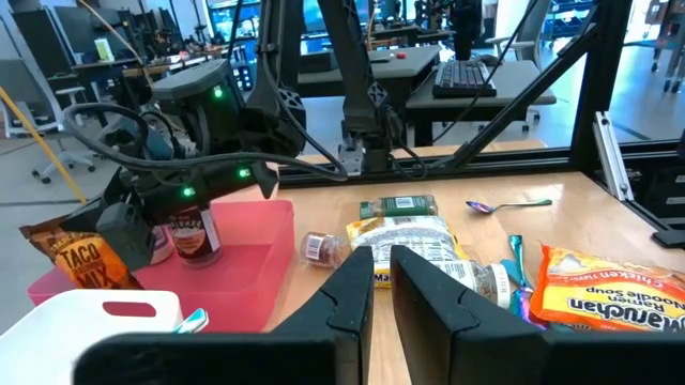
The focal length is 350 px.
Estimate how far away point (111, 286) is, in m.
0.394
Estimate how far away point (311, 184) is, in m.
0.667
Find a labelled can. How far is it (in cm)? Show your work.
Pixel: (191, 224)
Edges: (175, 244), (215, 231)
Size in the image = √((215 - 175)² + (244 - 231)²) = 42 px
Actual size ≈ 5.3 cm
Distance = focal length · actual size / size in the image = 350 · 5.3 / 42 = 44.2 cm
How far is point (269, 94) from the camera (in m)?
0.381
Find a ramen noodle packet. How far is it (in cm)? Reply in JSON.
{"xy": [597, 294], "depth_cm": 31.5}
